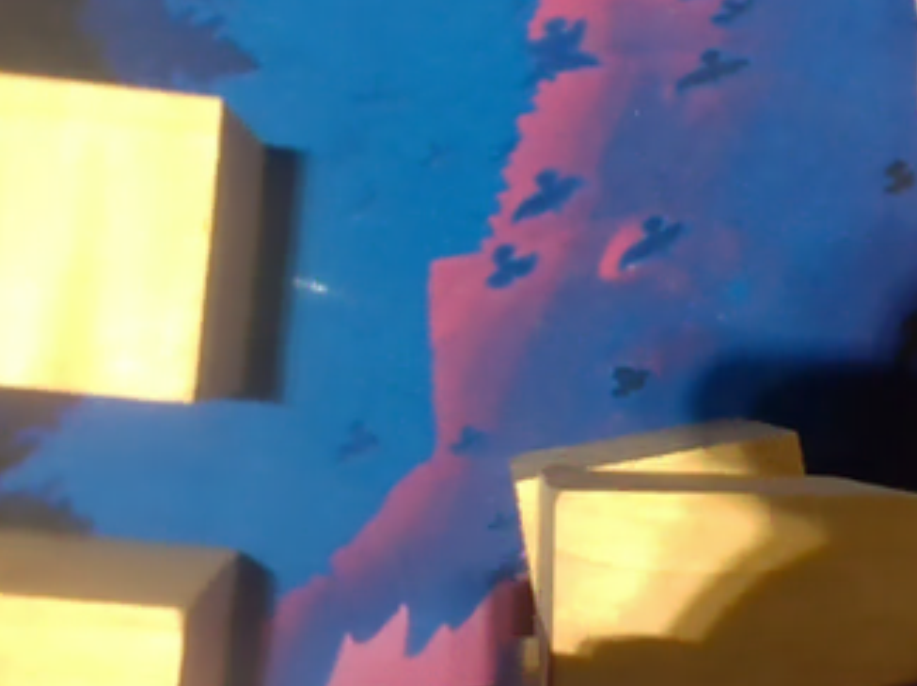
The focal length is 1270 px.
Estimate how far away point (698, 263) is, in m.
0.31
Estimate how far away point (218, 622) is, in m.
0.29
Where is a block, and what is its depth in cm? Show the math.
Pixel: (83, 184)
Edge pixels: (64, 390), (92, 87)
Size in pixels = √((92 - 64)² + (390 - 87)²) = 304 px
Real size ≈ 5.9 cm
Distance = focal length · real size / size in pixels = 1270 · 5.9 / 304 = 24.6 cm
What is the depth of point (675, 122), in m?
0.31
